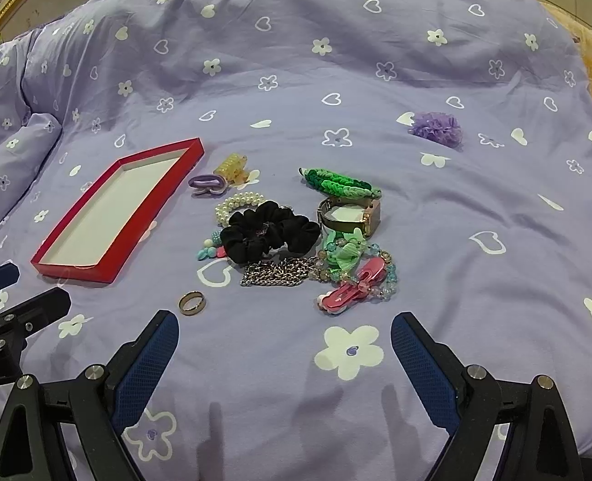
Let me know the depth of the surface at (214, 347). In cm, please. Just the number.

18.1

Give a pixel on the pink clip, and its distance along the optical axis in cm.

(347, 292), 19.8 cm

Camera distance of the empty red tray located at (71, 271)? In cm, please. Just the number.

25.4

Could you check if the surface at (97, 143) is closer to the camera than 100 cm?

Yep.

